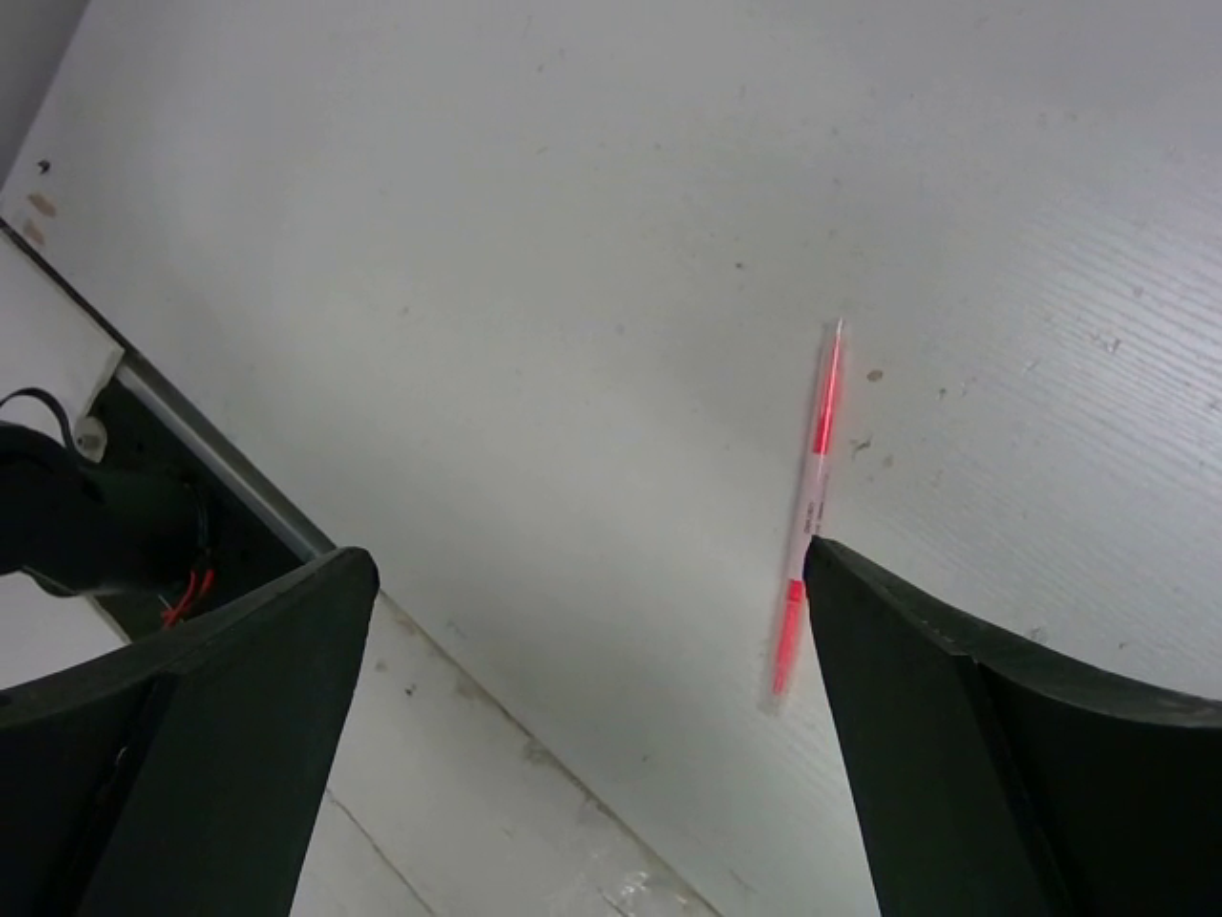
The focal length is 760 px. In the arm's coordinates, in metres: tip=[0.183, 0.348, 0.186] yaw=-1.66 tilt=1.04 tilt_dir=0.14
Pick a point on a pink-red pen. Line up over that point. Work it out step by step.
Pink-red pen: pixel (808, 516)
Going straight down, the gripper lands at: (753, 558)
Offset right in the image ~ 0.022 m
Offset up in the image ~ 0.016 m
Image right, in the arm's axes = (cos(yaw), sin(yaw)) = (cos(-1.66), sin(-1.66)) = (-0.089, -0.996)
Image up, in the arm's axes = (-sin(yaw), cos(yaw)) = (0.996, -0.089)
Move = offset right * image right + offset up * image up = 0.022 * (-0.089, -0.996) + 0.016 * (0.996, -0.089) = (0.014, -0.023) m
New position = tip + move = (0.183, 0.348) + (0.014, -0.023) = (0.197, 0.325) m
Distance to move = sqrt(0.014**2 + (-0.023)**2) = 0.027 m
Lined up before moving (within 0.02 m)? 0.027 >= 0.02, so no
